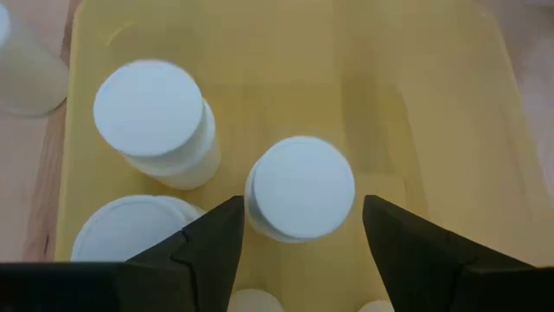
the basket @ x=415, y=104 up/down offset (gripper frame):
up by 2.1 centimeters
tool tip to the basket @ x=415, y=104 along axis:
10.2 centimeters
